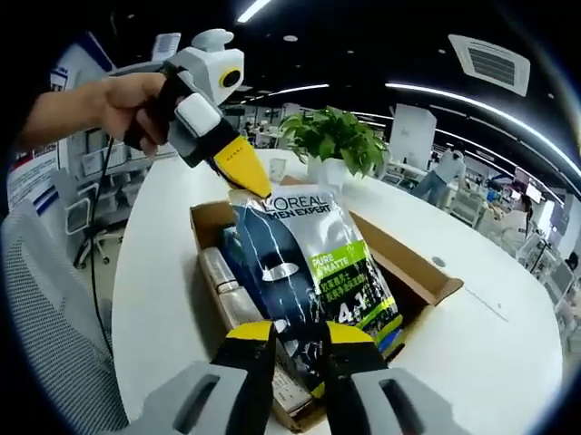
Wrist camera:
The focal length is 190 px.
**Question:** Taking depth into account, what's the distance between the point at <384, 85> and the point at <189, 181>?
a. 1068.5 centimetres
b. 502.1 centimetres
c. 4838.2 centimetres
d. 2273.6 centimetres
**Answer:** b

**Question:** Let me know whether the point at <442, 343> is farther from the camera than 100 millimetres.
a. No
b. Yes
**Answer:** b

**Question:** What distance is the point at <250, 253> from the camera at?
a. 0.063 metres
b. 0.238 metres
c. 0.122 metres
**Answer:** c

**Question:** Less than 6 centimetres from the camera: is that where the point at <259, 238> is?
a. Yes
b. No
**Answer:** b

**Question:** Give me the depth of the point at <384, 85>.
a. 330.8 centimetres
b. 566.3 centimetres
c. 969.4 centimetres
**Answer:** a

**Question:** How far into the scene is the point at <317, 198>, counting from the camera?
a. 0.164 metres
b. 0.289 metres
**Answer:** a

